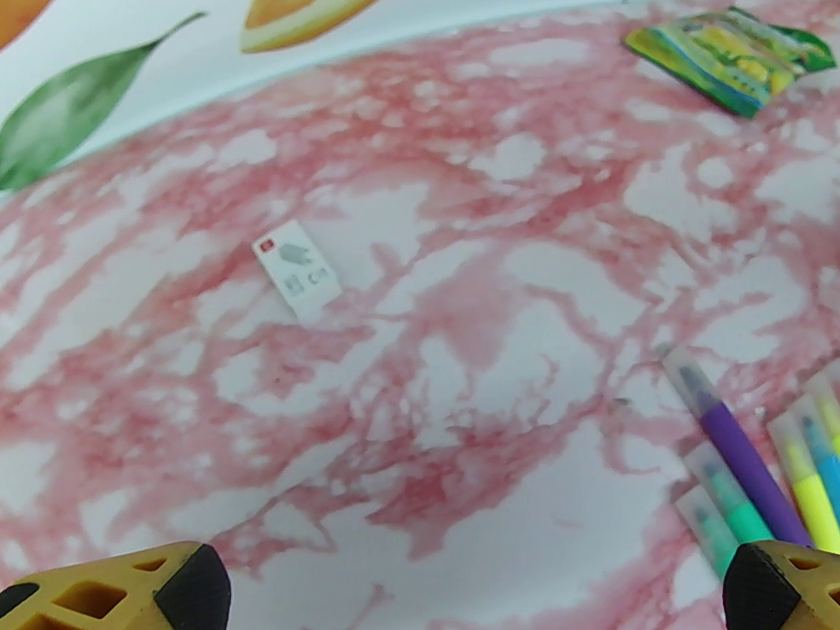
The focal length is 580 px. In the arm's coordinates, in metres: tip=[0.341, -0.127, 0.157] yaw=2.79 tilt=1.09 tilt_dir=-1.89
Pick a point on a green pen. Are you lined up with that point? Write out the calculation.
Green pen: pixel (748, 527)
Spot straight below the gripper: (471, 619)
Offset right in the picture ≈ 0.123 m
Offset up in the picture ≈ 0.026 m
Picture right, in the arm's axes = (cos(yaw), sin(yaw)) = (cos(2.79), sin(2.79)) = (-0.939, 0.344)
Picture up, in the arm's axes = (-sin(yaw), cos(yaw)) = (-0.344, -0.939)
Move = offset right × picture right + offset up × picture up = 0.123 × (-0.939, 0.344) + 0.026 × (-0.344, -0.939) = (-0.124, 0.018) m
Target = tip + move = (0.341, -0.127) + (-0.124, 0.018) = (0.217, -0.109) m
Length of the move = √((-0.124)² + 0.018²) = 0.125 m
Lined up (within 0.02 m)? 0.125 ≥ 0.02, so no
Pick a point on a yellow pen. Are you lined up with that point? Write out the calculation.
Yellow pen: pixel (819, 390)
Spot straight below the gripper: (471, 619)
Offset right in the picture ≈ 0.188 m
Offset up in the picture ≈ 0.092 m
Picture right, in the arm's axes = (cos(yaw), sin(yaw)) = (cos(2.79), sin(2.79)) = (-0.939, 0.344)
Picture up, in the arm's axes = (-sin(yaw), cos(yaw)) = (-0.344, -0.939)
Move = offset right × picture right + offset up × picture up = 0.188 × (-0.939, 0.344) + 0.092 × (-0.344, -0.939) = (-0.208, -0.022) m
Target = tip + move = (0.341, -0.127) + (-0.208, -0.022) = (0.133, -0.149) m
Length of the move = √((-0.208)² + (-0.022)²) = 0.209 m
Lined up (within 0.02 m)? 0.209 ≥ 0.02, so no
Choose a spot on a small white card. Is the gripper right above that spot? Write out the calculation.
Small white card: pixel (296, 265)
Spot straight below the gripper: (471, 619)
Offset right in the picture ≈ -0.089 m
Offset up in the picture ≈ 0.178 m
Picture right, in the arm's axes = (cos(yaw), sin(yaw)) = (cos(2.79), sin(2.79)) = (-0.939, 0.344)
Picture up, in the arm's axes = (-sin(yaw), cos(yaw)) = (-0.344, -0.939)
Move = offset right × picture right + offset up × picture up = -0.089 × (-0.939, 0.344) + 0.178 × (-0.344, -0.939) = (0.022, -0.198) m
Target = tip + move = (0.341, -0.127) + (0.022, -0.198) = (0.363, -0.325) m
Length of the move = √(0.022² + (-0.198)²) = 0.199 m
Lined up (within 0.02 m)? 0.199 ≥ 0.02, so no
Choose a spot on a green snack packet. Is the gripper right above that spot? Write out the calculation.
Green snack packet: pixel (737, 59)
Spot straight below the gripper: (471, 619)
Offset right in the picture ≈ 0.219 m
Offset up in the picture ≈ 0.355 m
Picture right, in the arm's axes = (cos(yaw), sin(yaw)) = (cos(2.79), sin(2.79)) = (-0.939, 0.344)
Picture up, in the arm's axes = (-sin(yaw), cos(yaw)) = (-0.344, -0.939)
Move = offset right × picture right + offset up × picture up = 0.219 × (-0.939, 0.344) + 0.355 × (-0.344, -0.939) = (-0.328, -0.258) m
Target = tip + move = (0.341, -0.127) + (-0.328, -0.258) = (0.013, -0.385) m
Length of the move = √((-0.328)² + (-0.258)²) = 0.417 m
Lined up (within 0.02 m)? 0.417 ≥ 0.02, so no
